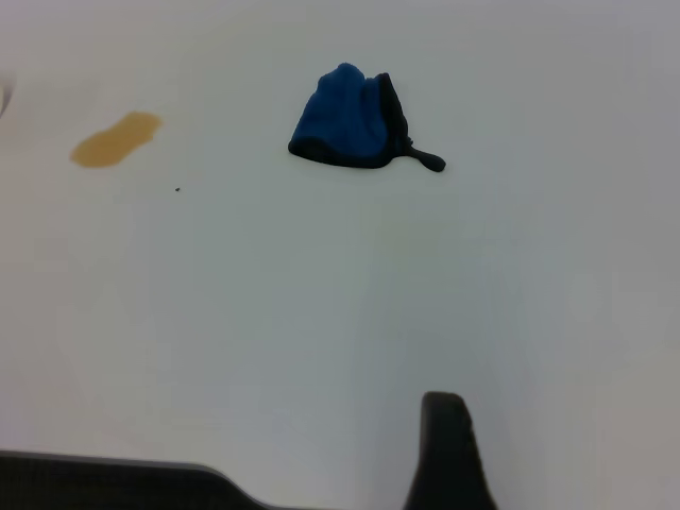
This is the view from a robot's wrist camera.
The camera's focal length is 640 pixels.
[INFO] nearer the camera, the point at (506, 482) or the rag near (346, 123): point at (506, 482)
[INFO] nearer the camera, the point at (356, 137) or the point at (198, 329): point at (198, 329)
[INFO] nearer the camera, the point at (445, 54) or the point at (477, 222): point at (477, 222)
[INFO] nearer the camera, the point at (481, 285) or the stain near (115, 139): point at (481, 285)
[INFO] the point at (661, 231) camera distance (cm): 57.0
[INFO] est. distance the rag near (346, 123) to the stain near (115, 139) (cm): 22.6
